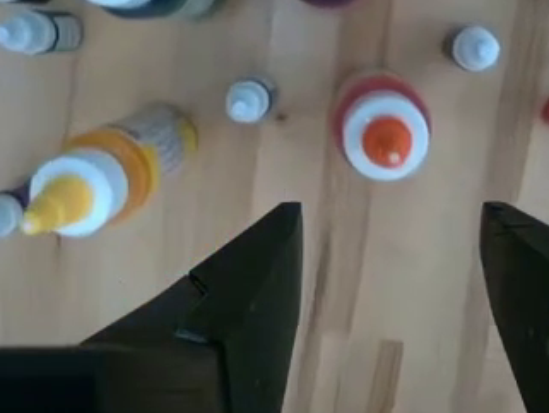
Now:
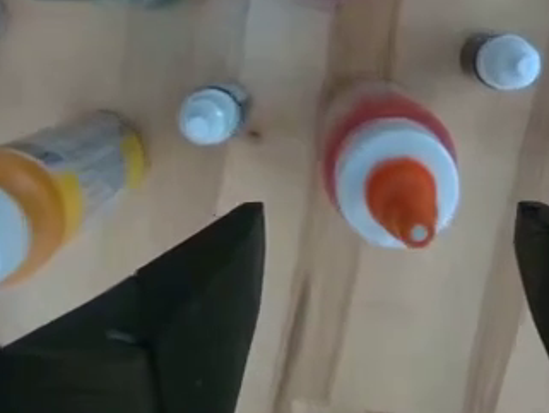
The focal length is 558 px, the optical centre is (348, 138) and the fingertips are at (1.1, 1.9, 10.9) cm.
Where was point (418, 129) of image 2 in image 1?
[407, 108]
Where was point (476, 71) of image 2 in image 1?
[453, 57]
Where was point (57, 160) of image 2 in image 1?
[139, 137]
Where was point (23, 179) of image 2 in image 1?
[123, 148]
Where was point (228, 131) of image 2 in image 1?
[261, 113]
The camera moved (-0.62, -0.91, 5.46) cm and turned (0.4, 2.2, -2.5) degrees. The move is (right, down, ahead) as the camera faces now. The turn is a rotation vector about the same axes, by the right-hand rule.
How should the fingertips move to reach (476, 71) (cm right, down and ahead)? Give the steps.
Same point in image 1: (453, 57)
Lens distortion: small
With the camera's turn undone = (453, 57) rotated by (-0.4, -2.2, 2.5) degrees = (434, 66)
Disparity in x = 434 − 476 = -42 px
Pixels from centre = 434 − 348 = 86 px
Depth = (focal length × move right − pixels from centre × move ahead) ÷ disparity = (558 × (-0.62) − 86 × 5.46) ÷ (-42) = (-345.96 − 469.56) ÷ (-42) = -815.52 ÷ (-42) = 19.4 cm
Right of the camera = (x − centre x) × depth ÷ focal length = (476 − 348) × 19.4 ÷ 558 = 4.5 cm
Down from the camera = (y − centre y) × depth ÷ focal length = (71 − 138) × 19.4 ÷ 558 = -2.3 cm
From the fingertips = (right, down, depth) − fingertips = (4.5, -2.3, 19.4) − (1.1, 1.9, 10.9) = (3.4, -4.2, 8.5) cm
If I closed now, would that point be between the fingertips? no
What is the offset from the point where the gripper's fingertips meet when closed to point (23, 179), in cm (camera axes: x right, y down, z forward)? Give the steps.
Same point in image 1: (123, 148)
Lens distortion: small
With the camera's turn undone = (123, 148) rotated by (-0.4, -2.2, 2.5) degrees = (97, 142)
Disparity in x = 97 − 23 = 74 px
Pixels from centre = 97 − 348 = -251 px
Depth = (focal length × move right − pixels from centre × move ahead) ÷ disparity = (558 × (-0.62) − (-251) × 5.46) ÷ 74 = (-345.96 − (-1370.46)) ÷ 74 = 1024.5 ÷ 74 = 13.8 cm
Right of the camera = (x − centre x) × depth ÷ focal length = (23 − 348) × 13.8 ÷ 558 = -8.0 cm
Down from the camera = (y − centre y) × depth ÷ focal length = (179 − 138) × 13.8 ÷ 558 = 1.0 cm
From the fingertips = (right, down, depth) − fingertips = (-8.0, 1.0, 13.8) − (1.1, 1.9, 10.9) = (-9.1, -0.9, 2.9) cm
If I closed now, would that point be between the fingertips? no
